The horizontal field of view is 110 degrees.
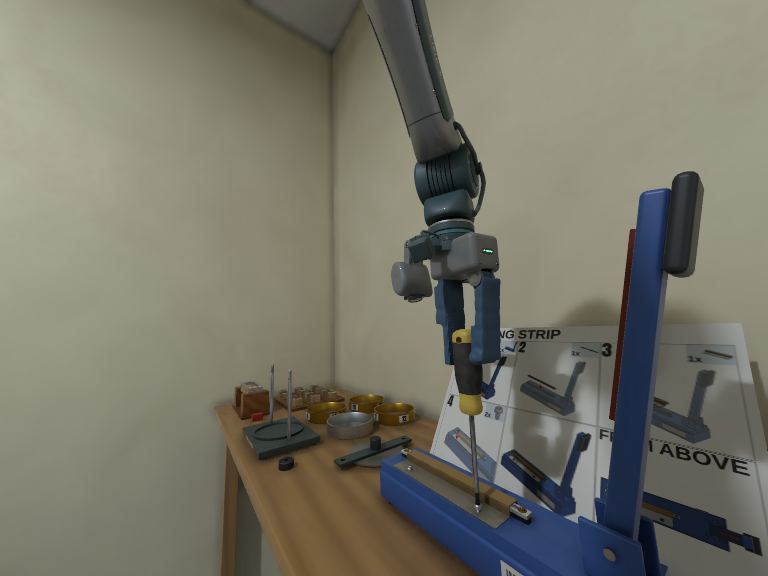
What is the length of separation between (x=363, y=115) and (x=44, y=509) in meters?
1.76

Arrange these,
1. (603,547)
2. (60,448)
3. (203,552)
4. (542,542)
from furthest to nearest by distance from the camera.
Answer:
(203,552) > (60,448) > (542,542) > (603,547)

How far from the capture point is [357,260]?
48.91 inches

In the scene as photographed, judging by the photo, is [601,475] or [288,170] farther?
[288,170]

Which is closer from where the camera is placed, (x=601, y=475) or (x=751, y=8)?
(x=601, y=475)

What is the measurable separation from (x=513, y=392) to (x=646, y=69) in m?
0.61

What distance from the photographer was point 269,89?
1358mm

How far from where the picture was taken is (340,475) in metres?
0.52

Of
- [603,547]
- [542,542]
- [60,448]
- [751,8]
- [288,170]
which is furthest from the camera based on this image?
[288,170]

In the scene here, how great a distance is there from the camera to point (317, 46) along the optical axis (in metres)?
1.57

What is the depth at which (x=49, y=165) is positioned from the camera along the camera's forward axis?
877mm

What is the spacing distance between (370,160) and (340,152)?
0.35m

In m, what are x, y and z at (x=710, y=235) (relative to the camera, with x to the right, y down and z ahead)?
(0.487, -0.078, 0.405)

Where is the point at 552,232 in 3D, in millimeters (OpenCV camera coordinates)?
(361, -119, 582)

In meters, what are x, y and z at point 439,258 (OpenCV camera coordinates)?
(0.074, -0.039, 0.362)

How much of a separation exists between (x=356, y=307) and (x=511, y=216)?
0.76m

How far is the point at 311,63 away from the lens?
1.53 meters

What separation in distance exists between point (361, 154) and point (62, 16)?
3.643ft

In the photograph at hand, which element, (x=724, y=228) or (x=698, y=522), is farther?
(x=724, y=228)

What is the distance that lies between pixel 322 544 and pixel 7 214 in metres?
1.27

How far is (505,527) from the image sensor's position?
29.2 centimetres

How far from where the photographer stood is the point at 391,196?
1060 mm

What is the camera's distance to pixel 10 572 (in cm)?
73.2
